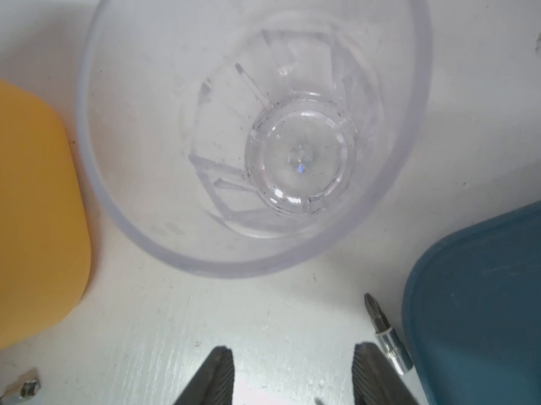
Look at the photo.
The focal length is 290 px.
* **lateral correction for the blue board at column 533, row 296:** right
* **forward end effector travel left to the blue board at column 533, row 296:** 2.8 cm
